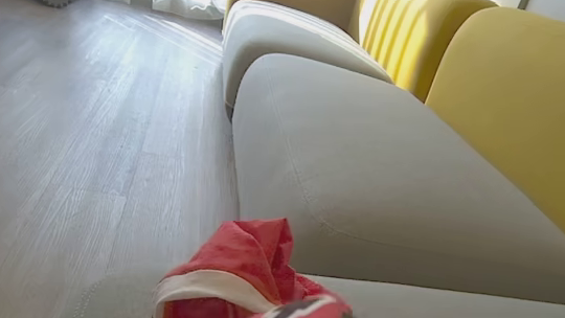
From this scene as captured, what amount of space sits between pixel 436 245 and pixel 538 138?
0.508 meters

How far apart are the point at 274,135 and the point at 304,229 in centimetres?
35.8

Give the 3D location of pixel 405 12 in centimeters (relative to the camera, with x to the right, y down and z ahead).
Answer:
(46.0, -53.8, 200.3)

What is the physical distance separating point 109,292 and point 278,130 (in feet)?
2.081

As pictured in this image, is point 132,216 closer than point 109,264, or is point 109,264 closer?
point 109,264

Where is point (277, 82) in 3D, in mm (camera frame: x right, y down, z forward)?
(-9, -186, 1340)

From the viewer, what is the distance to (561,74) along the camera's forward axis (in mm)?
1091

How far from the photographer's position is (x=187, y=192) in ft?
4.571

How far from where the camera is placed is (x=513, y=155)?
1152 mm

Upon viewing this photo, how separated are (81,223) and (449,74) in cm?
113.0

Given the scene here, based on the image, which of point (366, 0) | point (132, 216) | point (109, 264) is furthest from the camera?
point (366, 0)

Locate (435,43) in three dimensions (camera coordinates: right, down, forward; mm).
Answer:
(515, -381, 1780)

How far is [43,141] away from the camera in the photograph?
1.463 m

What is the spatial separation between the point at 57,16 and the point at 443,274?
2.607m

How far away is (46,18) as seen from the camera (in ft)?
8.819

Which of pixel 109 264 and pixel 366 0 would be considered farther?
pixel 366 0

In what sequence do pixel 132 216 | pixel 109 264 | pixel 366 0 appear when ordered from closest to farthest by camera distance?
pixel 109 264 < pixel 132 216 < pixel 366 0

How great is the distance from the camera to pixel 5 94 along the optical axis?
5.579 ft

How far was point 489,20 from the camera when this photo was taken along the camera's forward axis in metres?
1.504

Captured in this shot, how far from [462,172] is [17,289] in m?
0.842

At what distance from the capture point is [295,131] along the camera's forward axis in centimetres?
101.7

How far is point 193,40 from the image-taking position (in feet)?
10.166
